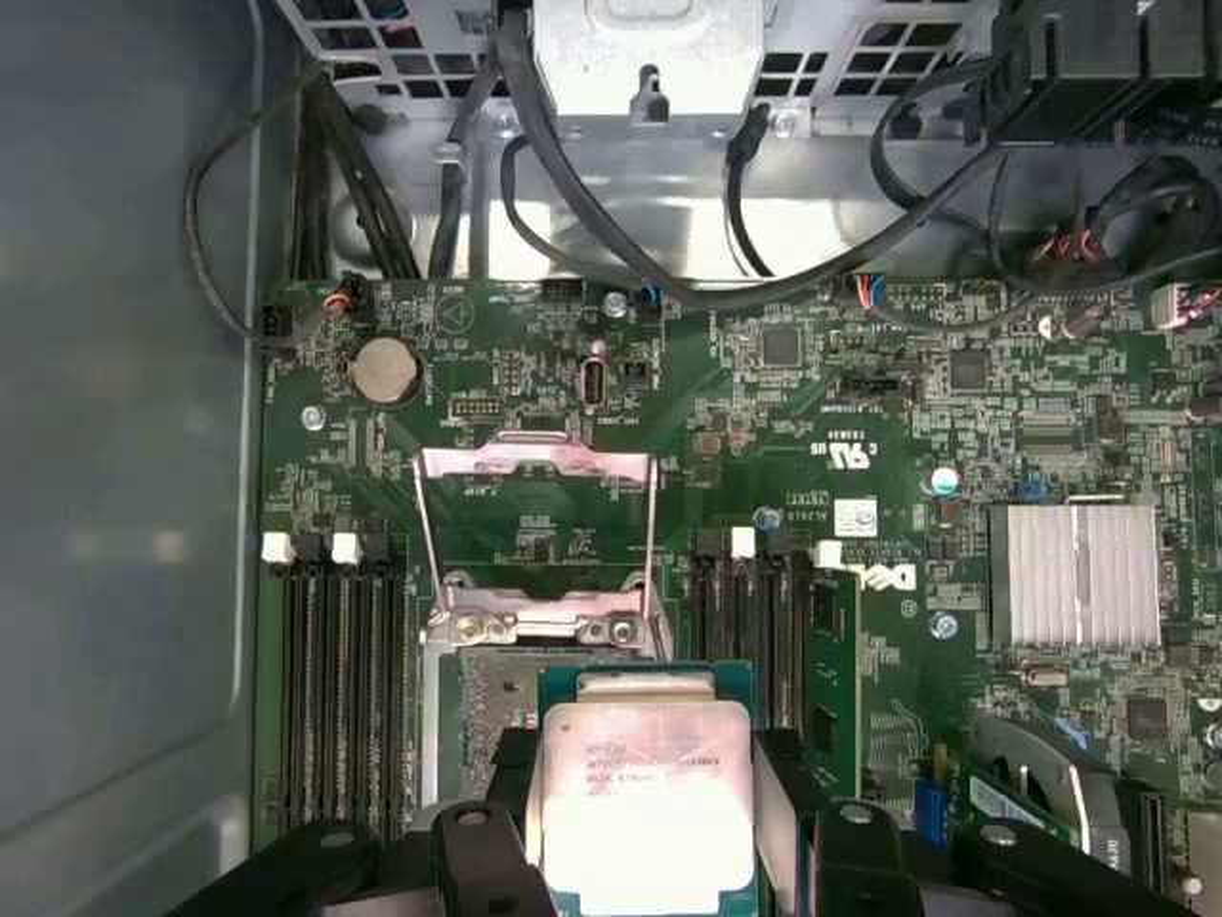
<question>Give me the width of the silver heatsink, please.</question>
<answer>0.045 meters.</answer>
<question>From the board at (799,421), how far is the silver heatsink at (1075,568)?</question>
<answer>0.089 meters.</answer>
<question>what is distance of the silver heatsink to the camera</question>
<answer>0.217 meters.</answer>
